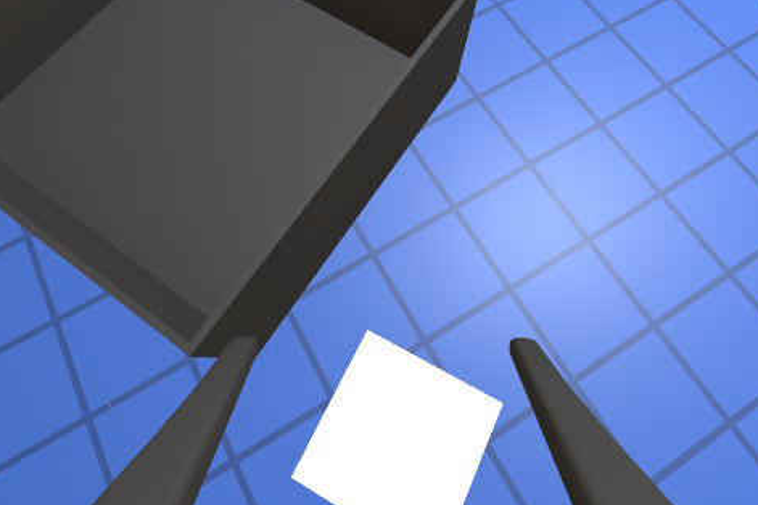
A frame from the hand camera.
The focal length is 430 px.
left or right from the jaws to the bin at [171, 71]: Left
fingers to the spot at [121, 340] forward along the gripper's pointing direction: 120 mm
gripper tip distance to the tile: 150 mm
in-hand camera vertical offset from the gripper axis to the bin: Up by 51 mm
